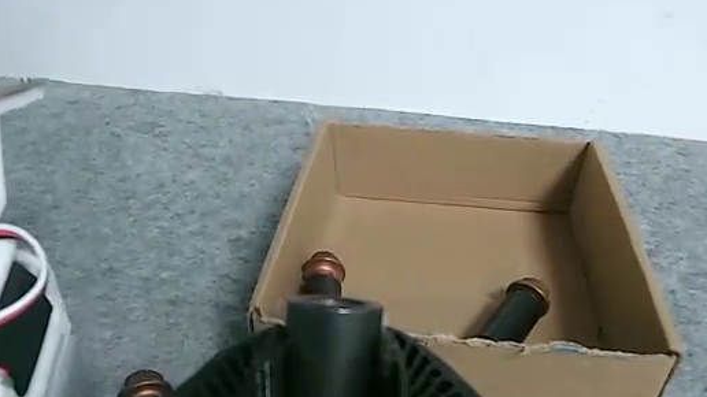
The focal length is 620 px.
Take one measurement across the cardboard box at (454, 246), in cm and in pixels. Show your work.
Physical span ≈ 16.7 cm
Opposite edges: (295, 188), (673, 327)
Span in pixels = √((673 − 295)² + (327 − 188)²) = 403 px
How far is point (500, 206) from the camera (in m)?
0.368
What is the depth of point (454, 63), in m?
0.450
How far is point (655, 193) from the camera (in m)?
0.393
